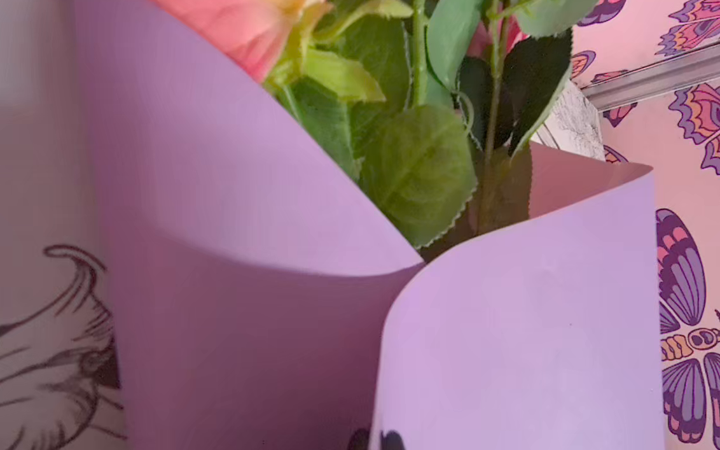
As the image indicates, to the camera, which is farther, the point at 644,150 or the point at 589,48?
the point at 644,150

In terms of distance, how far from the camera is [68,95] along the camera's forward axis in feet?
0.312

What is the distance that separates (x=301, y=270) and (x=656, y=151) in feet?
2.215

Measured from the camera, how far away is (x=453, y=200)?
4.53 inches

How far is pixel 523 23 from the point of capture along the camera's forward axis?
0.165 metres

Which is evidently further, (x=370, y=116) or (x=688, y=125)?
(x=688, y=125)

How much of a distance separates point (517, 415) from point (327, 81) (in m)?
0.114

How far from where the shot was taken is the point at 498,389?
0.435 feet

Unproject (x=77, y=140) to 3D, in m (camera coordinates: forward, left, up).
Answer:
(0.095, 0.061, 0.017)

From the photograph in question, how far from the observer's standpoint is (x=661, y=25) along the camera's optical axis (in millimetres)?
475

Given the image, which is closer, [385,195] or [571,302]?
[385,195]

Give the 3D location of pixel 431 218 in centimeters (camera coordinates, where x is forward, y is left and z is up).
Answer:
(11.6, -1.9, 0.2)

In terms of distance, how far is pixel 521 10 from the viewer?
6.42 inches

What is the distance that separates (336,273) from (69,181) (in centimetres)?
6.0

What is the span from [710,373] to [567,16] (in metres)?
0.609

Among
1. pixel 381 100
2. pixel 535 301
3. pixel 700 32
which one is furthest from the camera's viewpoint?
pixel 700 32

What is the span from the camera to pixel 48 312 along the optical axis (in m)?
0.088

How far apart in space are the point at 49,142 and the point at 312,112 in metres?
0.058

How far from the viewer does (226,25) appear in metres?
0.092

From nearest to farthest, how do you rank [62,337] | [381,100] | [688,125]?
[62,337] → [381,100] → [688,125]

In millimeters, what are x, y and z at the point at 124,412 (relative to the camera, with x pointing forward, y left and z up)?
(95, 50, -37)

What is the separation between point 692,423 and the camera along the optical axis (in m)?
0.568

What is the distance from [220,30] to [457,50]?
10.7cm
